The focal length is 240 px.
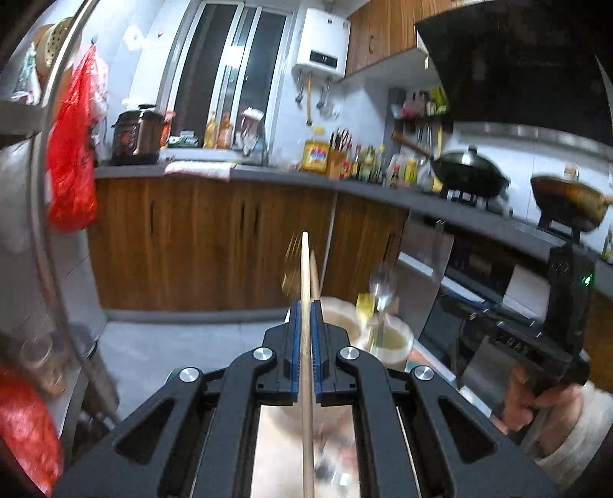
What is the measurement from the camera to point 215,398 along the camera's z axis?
65 mm

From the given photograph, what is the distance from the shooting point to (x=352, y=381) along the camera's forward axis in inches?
2.77

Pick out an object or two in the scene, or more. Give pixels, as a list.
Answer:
- wooden chopstick (305, 268)

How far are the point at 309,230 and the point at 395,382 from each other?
1.067 metres

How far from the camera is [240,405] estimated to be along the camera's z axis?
0.180 ft

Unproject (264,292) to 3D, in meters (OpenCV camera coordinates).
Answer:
(-0.197, 0.204, 1.162)

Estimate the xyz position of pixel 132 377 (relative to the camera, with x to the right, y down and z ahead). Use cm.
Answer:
(-70.6, 51.7, 68.0)

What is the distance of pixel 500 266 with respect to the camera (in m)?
0.395

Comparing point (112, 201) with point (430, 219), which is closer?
point (430, 219)

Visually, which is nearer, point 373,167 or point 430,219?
point 430,219

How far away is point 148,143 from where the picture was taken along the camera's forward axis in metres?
0.849

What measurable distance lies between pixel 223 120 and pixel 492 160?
161.4 cm

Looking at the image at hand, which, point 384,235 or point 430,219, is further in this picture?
point 384,235

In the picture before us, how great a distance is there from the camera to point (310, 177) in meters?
1.011

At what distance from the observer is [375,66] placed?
3.327 ft

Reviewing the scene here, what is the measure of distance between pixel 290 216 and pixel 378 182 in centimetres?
60.3

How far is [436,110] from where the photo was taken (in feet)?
3.091

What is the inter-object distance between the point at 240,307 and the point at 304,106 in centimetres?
133.6
